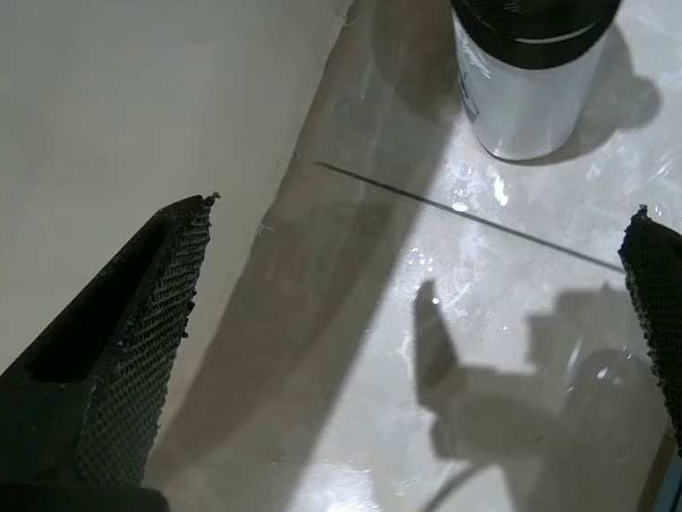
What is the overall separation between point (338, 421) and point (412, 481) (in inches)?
2.13

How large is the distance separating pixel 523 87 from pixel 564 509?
0.728 ft

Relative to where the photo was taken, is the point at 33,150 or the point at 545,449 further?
the point at 545,449

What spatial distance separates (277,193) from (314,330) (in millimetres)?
89

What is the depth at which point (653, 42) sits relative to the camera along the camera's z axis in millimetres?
321

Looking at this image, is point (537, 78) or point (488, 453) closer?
point (537, 78)

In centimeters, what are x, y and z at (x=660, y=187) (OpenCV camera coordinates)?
(17.7, -3.8, 31.5)

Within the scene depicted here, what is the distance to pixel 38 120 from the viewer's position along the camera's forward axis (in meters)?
0.200

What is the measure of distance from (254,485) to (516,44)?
0.284 m

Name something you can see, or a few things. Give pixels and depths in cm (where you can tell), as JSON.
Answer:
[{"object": "black band", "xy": [537, 27]}, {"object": "shiny floor", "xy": [358, 435], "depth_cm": 34.0}]

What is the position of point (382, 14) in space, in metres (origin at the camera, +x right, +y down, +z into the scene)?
(0.026, -0.150, 0.361)

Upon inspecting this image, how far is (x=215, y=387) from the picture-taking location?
0.364 metres

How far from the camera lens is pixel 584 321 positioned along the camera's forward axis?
318 millimetres

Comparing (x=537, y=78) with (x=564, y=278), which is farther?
(x=564, y=278)

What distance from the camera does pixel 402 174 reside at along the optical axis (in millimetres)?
350

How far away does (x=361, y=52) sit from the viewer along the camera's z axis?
363mm

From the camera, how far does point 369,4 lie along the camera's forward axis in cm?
36.4

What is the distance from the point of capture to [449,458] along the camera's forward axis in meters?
0.326
